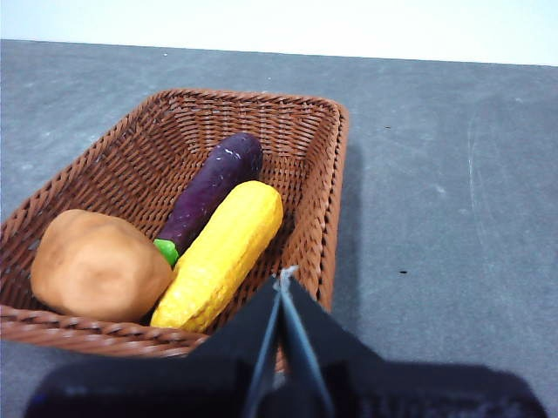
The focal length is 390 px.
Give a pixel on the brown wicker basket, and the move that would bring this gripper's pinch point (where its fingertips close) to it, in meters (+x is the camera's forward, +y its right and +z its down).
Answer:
[328, 173], offset (0.138, 0.029, -0.050)

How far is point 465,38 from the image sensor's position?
0.655m

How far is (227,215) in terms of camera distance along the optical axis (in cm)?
25.2

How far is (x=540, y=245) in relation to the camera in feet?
1.025

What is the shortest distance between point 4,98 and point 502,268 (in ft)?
2.032

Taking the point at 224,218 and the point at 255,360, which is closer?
the point at 255,360

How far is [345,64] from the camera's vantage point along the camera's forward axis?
2.192 ft

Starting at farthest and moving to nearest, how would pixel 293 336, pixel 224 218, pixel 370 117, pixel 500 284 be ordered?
pixel 370 117
pixel 500 284
pixel 224 218
pixel 293 336

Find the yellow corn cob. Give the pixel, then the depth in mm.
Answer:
(222, 252), 229 mm

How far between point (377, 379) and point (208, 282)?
6.64 inches

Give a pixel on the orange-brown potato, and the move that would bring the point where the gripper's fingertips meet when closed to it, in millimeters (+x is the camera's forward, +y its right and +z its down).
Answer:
(97,266), offset (53, -89, 2)

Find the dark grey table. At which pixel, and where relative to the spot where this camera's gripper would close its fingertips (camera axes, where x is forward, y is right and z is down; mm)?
[453,173], offset (261, 168, -60)

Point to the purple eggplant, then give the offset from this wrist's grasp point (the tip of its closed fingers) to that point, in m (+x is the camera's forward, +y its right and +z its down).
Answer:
(208, 187), offset (0.154, -0.056, -0.041)

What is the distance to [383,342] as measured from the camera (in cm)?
24.3

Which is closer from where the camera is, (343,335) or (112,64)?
(343,335)

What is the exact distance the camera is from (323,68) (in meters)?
0.650

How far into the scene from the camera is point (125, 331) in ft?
0.562

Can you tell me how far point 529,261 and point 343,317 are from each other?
6.11 inches

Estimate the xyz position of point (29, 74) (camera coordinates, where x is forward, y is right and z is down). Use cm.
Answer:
(60.8, -39.6, -20.6)

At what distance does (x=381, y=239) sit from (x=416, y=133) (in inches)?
7.81

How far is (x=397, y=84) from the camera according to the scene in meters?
0.592

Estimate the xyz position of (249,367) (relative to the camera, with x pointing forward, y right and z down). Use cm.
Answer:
(7.1, -0.7, 2.9)
